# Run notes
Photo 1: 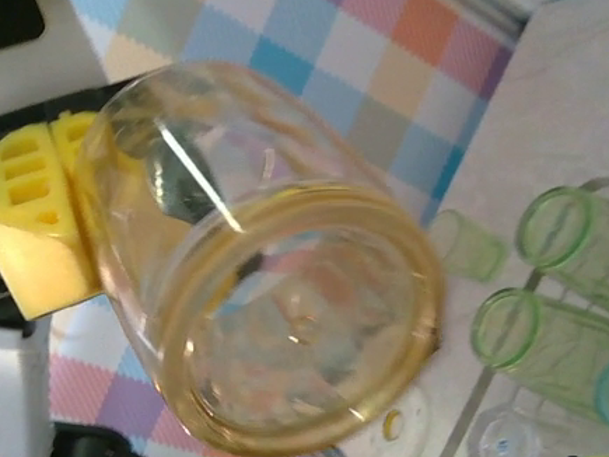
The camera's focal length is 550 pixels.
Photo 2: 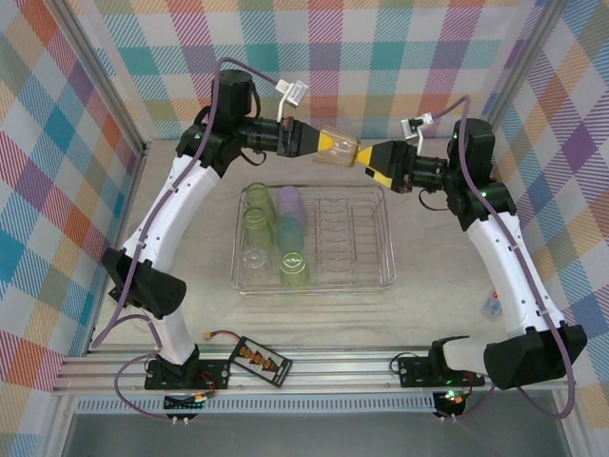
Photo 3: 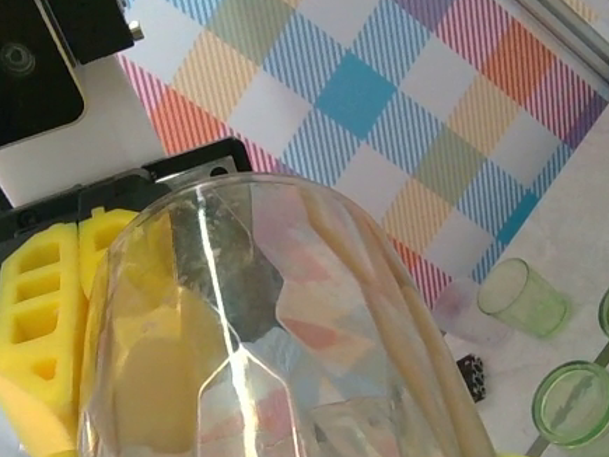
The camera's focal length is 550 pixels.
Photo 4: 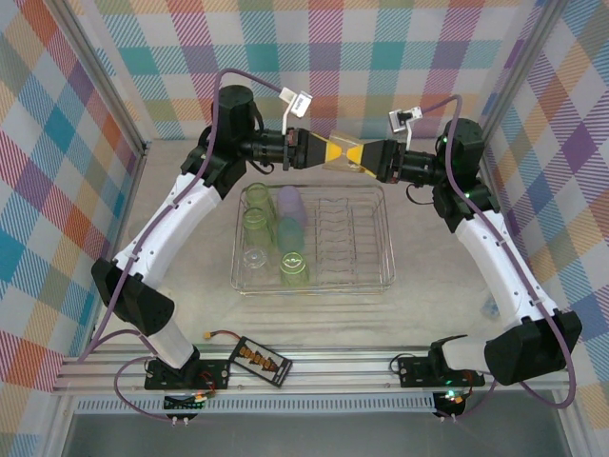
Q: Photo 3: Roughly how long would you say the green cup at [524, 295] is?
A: ~9.7 centimeters.
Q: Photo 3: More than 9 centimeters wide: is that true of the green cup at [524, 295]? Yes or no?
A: No.
